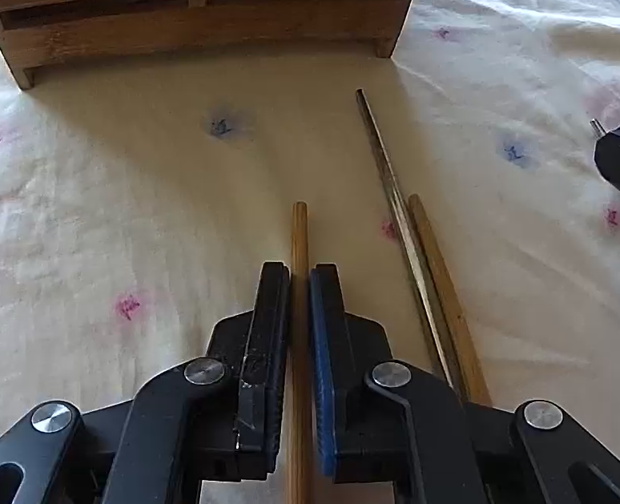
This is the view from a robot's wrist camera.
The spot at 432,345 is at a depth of 12.9 centimetres.
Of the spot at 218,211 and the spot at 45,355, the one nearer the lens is the spot at 45,355.
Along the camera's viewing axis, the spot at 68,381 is 11.2 centimetres out.
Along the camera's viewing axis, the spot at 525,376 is 12.9 centimetres out.
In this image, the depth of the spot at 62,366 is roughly 11.3 centimetres.
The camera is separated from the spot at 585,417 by 12.5 centimetres.
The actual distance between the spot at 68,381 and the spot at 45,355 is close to 0.9 centimetres.
